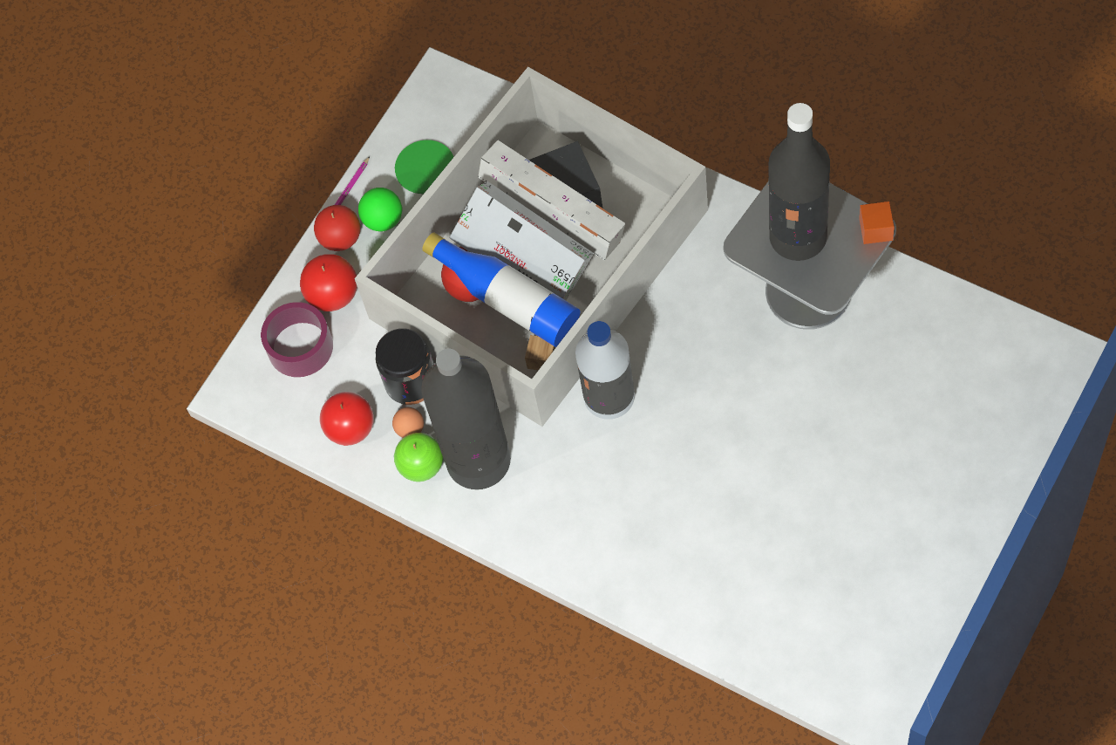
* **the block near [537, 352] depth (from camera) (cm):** 307
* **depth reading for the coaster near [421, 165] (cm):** 325
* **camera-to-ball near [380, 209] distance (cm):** 316
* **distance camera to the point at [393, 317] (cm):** 308
